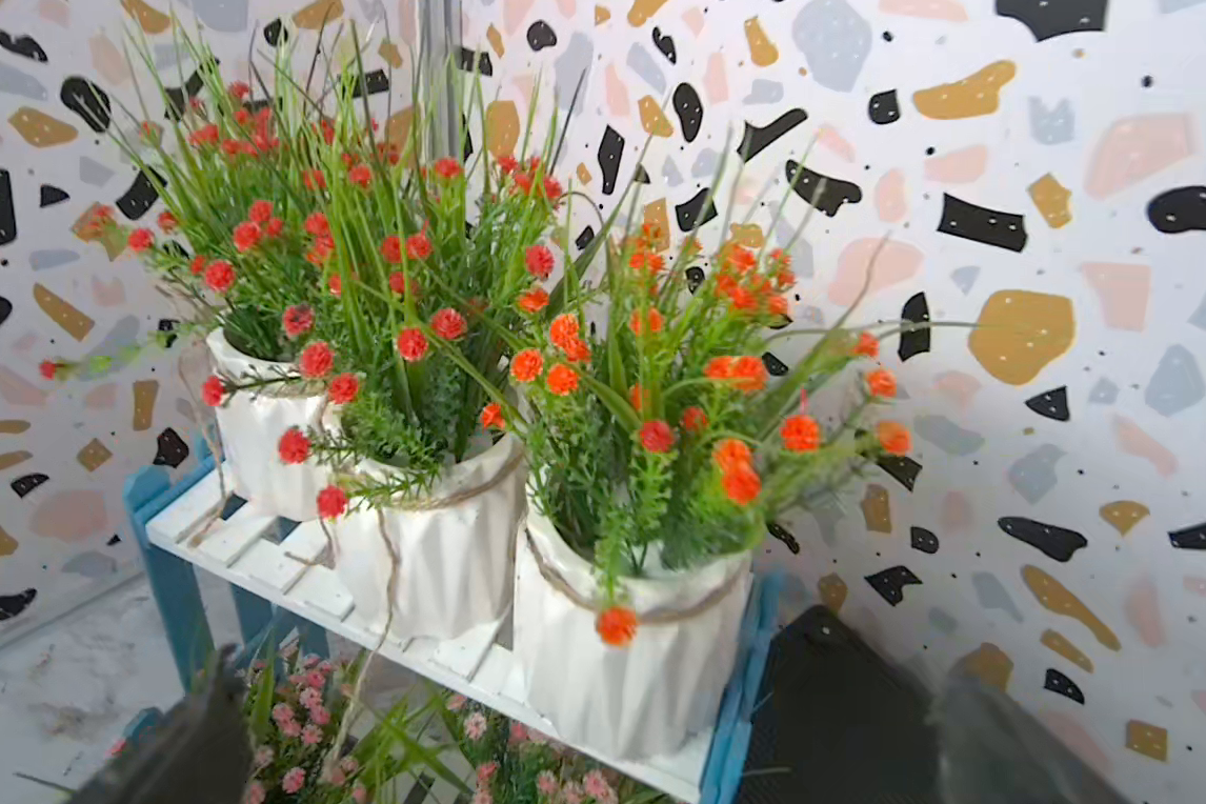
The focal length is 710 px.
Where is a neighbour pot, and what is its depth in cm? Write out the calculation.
Pixel: (627, 701)
Opposite edges: (514, 618), (733, 666)
Apparent size = √((733 - 514)² + (666 - 618)²) = 224 px
Real size ≈ 8.0 cm
Distance = focal length · real size / apparent size = 710 · 8.0 / 224 = 25.4 cm
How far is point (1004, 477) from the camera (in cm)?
48.7
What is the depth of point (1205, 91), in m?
0.362
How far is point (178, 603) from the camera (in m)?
0.359
